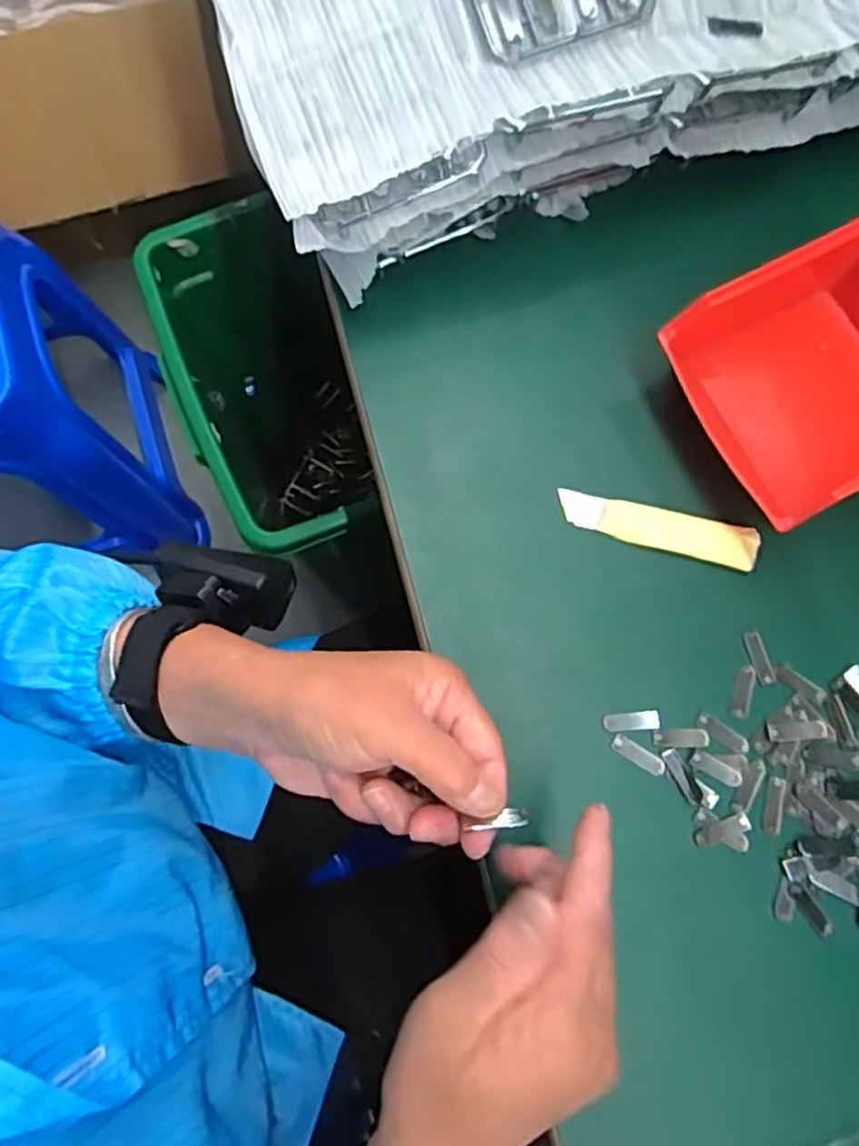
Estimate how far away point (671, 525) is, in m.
0.377
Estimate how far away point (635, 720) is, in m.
0.357
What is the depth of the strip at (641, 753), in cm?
35.5
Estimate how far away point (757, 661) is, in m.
0.367
